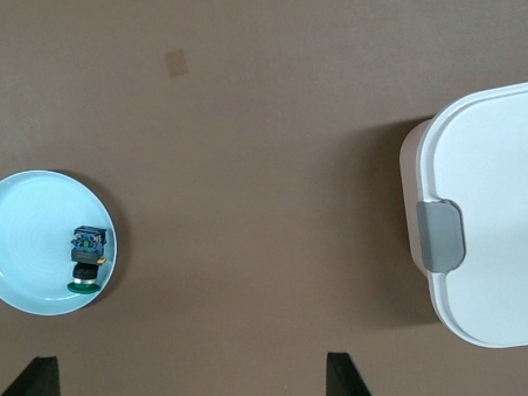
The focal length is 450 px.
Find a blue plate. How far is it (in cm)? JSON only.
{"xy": [27, 216], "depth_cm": 57.3}
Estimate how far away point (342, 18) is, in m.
0.525
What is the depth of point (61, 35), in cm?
54.2
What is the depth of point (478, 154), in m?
0.389
